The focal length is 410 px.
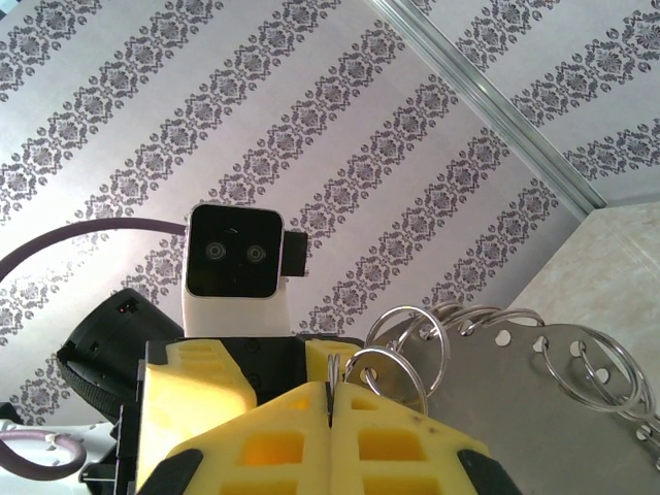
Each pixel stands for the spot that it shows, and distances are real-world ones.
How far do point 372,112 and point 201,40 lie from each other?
31.9 cm

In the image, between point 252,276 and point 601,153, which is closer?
point 252,276

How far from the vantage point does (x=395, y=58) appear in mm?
720

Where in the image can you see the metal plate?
[516, 382]

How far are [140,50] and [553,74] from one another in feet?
2.164

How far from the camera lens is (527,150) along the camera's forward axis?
728 millimetres

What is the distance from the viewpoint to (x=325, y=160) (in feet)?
2.337

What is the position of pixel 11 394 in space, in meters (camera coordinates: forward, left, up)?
(0.673, 0.534, -0.239)

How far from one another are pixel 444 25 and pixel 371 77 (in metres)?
0.146

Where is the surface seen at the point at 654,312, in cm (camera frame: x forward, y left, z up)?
(43.6, -35.3, -6.7)

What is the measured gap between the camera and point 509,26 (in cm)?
58.2

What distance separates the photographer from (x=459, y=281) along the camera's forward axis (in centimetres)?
73.5

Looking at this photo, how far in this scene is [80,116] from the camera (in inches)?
26.48

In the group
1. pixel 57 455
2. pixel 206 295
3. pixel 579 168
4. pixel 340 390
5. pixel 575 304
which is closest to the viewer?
pixel 340 390

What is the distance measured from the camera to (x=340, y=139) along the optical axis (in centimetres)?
71.4

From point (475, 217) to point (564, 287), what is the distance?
19.8 cm

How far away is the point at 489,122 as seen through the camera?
2.403ft

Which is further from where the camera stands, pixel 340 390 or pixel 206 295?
pixel 206 295
